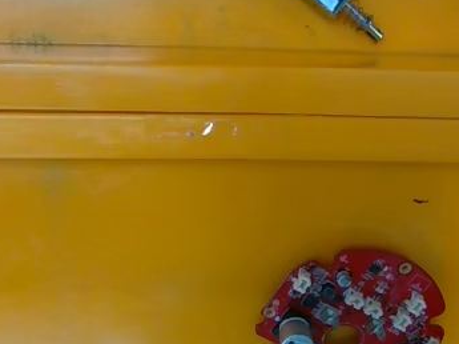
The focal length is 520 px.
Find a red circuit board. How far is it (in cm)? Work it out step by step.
Position in the image: (391, 282)
Edge pixels: (259, 323), (431, 319)
Apparent size = √((431 - 259)² + (323 - 319)²) = 172 px
Physical size ≈ 8.6 cm
Distance = focal length · physical size / apparent size = 520 · 8.6 / 172 = 26.0 cm
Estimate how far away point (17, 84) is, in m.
0.17
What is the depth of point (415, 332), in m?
0.27
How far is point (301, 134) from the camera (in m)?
0.18
